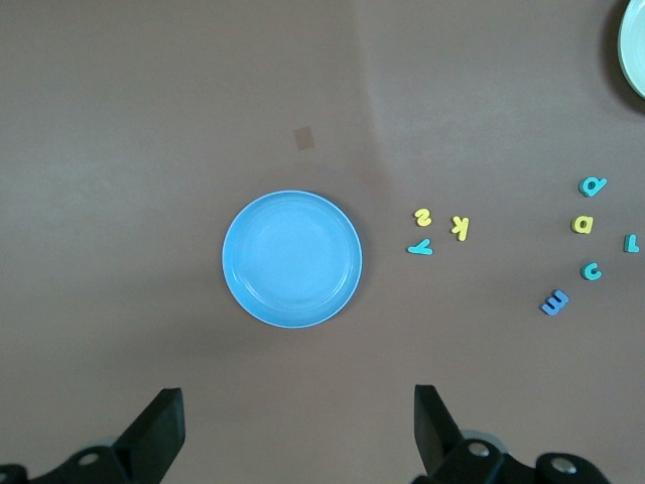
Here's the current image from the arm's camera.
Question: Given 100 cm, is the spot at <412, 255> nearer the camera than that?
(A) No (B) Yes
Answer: B

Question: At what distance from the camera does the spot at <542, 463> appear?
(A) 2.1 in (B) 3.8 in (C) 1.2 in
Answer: B

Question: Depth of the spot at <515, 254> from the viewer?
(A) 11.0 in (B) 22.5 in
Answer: B

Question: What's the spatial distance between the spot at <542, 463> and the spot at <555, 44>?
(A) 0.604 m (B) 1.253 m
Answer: A

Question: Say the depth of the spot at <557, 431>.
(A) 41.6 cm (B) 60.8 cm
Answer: B

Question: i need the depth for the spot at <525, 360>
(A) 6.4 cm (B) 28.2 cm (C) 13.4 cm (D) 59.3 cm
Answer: D

